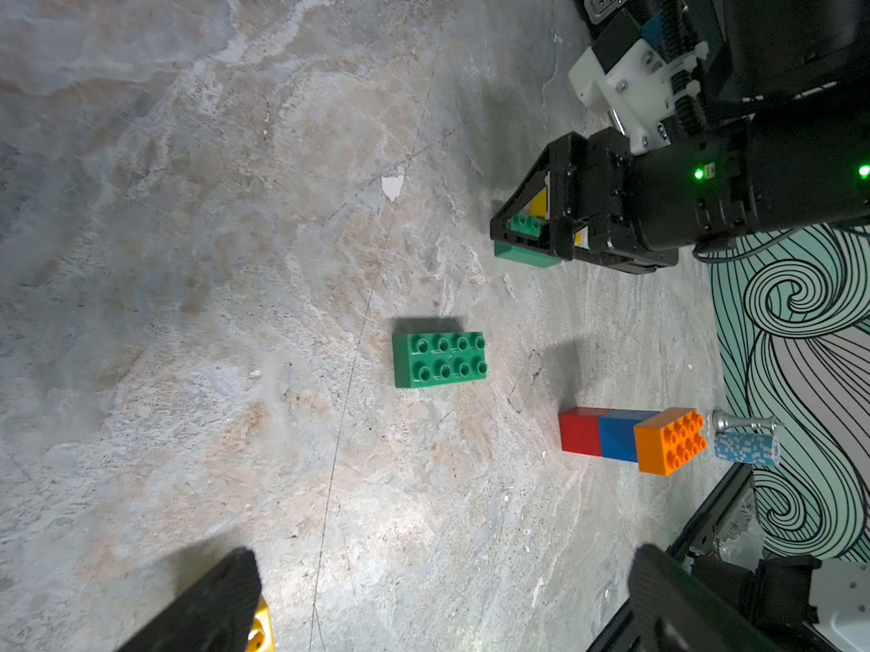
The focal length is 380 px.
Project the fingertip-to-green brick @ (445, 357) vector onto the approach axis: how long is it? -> 6.2 inches.
